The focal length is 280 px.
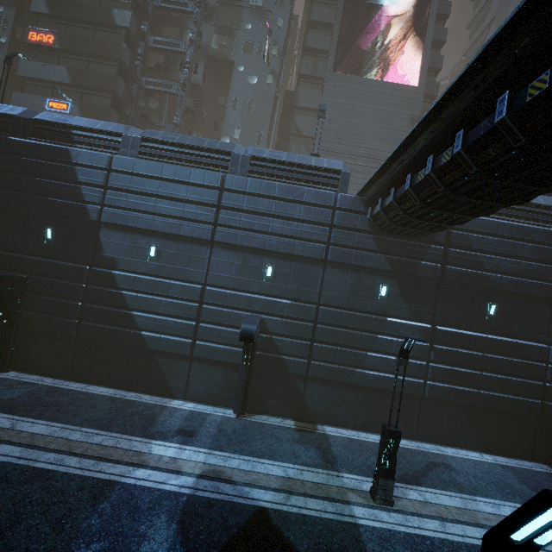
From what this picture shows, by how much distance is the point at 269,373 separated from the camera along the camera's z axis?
14.2 meters

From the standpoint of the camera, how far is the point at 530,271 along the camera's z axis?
1423 cm

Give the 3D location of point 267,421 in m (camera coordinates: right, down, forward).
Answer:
(-0.40, 7.10, 13.48)

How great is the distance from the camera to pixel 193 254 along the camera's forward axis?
14.5 metres

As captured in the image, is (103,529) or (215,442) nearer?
(103,529)

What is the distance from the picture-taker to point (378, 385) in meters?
14.0

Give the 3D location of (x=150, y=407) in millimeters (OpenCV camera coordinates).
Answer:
(-5854, 6136, 12875)

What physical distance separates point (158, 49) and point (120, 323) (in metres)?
26.8

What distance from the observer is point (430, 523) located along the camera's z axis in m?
8.70

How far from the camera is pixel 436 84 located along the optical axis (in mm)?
29141

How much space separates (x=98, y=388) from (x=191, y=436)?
6.20 m

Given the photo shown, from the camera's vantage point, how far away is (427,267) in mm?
14242

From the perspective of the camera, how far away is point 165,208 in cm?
1434

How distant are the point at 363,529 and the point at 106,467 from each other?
8042 mm

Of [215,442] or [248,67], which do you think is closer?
[215,442]

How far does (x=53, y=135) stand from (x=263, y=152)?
11403mm

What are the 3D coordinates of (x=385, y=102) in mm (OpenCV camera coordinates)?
(10272, -16362, 25984)

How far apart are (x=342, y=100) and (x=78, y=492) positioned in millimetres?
31344

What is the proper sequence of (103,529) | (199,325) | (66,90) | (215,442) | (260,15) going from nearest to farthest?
(103,529) < (215,442) < (199,325) < (66,90) < (260,15)

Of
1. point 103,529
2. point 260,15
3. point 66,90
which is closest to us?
point 103,529

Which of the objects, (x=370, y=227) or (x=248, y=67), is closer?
(x=370, y=227)

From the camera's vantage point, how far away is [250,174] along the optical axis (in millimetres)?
14883

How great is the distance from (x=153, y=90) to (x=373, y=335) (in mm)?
28587
